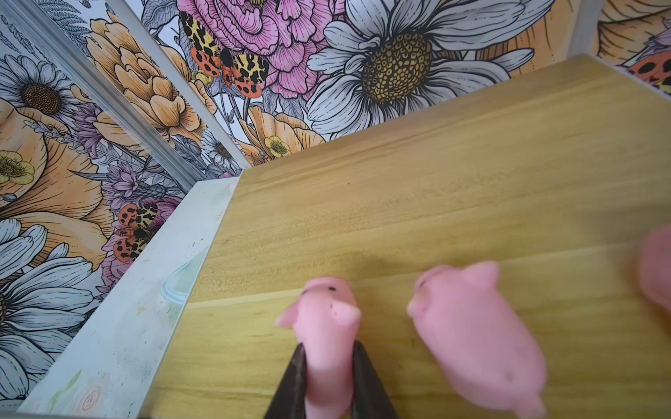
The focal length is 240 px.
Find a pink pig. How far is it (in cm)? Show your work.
Location: (483, 346)
Endpoints: (440, 366), (523, 324)
Span in pixels = √((523 - 440)² + (366 - 324)²) = 93 px
Real span ≈ 2.8 cm
Distance = focal length × real span / span in pixels = 240 × 2.8 / 93 = 7.2 cm
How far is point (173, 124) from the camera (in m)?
0.583
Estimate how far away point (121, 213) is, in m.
0.581
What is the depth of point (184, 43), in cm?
41.3
